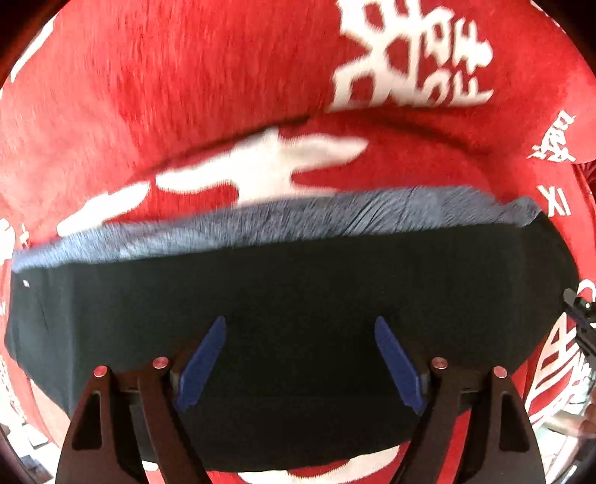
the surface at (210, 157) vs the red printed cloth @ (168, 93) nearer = the red printed cloth @ (168, 93)
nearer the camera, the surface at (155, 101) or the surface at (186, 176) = the surface at (155, 101)
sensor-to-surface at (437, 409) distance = 50 millimetres
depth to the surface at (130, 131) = 134 millimetres
